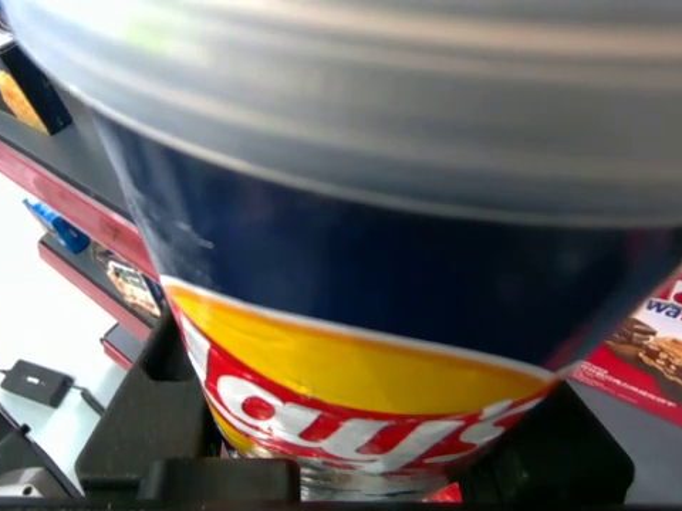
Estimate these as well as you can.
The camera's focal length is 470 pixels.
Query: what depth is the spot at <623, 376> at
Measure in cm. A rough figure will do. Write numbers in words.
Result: Twenty-seven centimetres.
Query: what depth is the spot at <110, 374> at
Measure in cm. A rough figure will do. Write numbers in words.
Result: One hundred thirty-four centimetres.
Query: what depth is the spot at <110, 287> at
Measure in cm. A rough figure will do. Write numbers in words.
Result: Ninety centimetres.
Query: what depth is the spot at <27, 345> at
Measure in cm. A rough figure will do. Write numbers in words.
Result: One hundred forty-four centimetres.
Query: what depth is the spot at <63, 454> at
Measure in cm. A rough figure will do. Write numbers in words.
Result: One hundred twenty-two centimetres.
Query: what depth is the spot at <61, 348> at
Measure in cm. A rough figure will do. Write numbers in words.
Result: One hundred forty-one centimetres.
